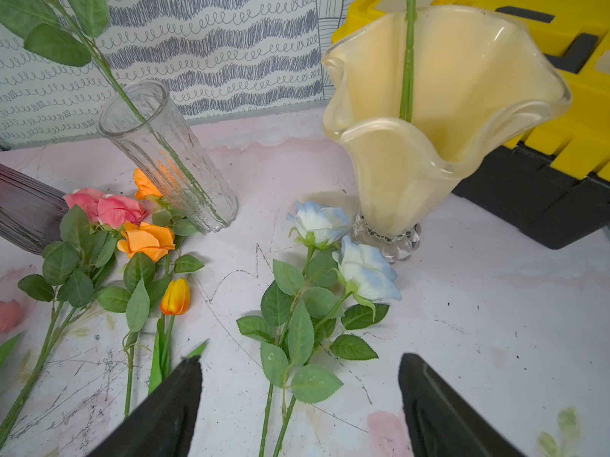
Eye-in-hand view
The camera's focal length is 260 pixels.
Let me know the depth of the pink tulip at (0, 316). 353 millimetres or so.
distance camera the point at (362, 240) Maybe 354 millimetres.
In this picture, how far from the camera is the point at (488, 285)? Depth: 318 millimetres.
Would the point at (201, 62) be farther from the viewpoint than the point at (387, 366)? yes
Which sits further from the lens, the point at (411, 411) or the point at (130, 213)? The point at (130, 213) is the more distant one.
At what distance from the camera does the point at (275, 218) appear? It's roughly 402 millimetres from the lens.
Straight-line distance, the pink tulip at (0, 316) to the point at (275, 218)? About 411 millimetres.
